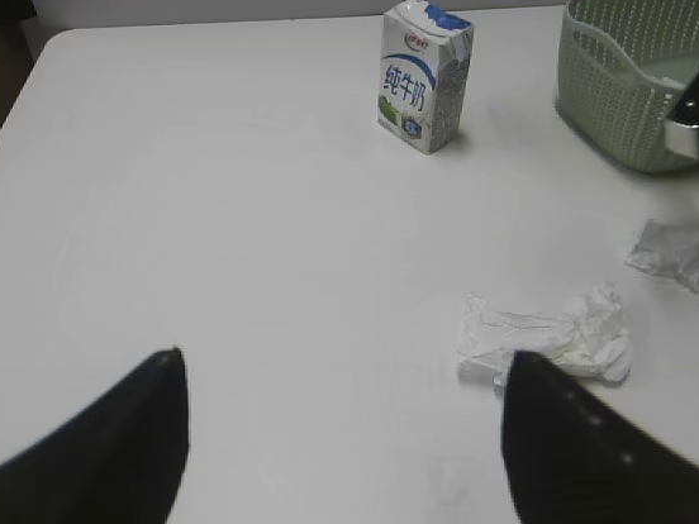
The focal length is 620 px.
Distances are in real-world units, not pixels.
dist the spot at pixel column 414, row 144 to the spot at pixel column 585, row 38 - 6.0 inches
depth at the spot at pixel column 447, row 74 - 18.4 inches
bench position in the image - column 242, row 200
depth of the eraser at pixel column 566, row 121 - No eraser in this image
